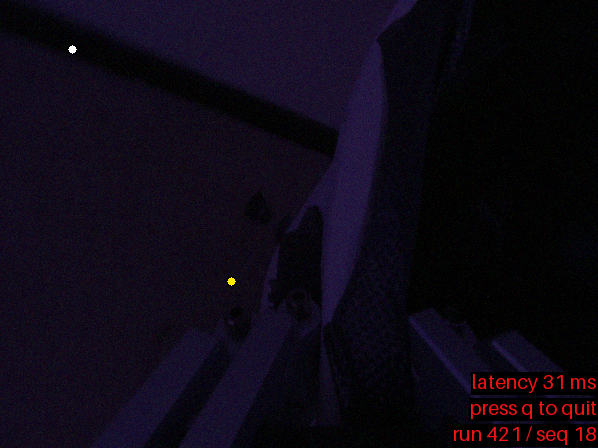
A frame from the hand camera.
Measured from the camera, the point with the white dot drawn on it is 461 mm away.
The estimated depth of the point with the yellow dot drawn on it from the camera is 445 mm.
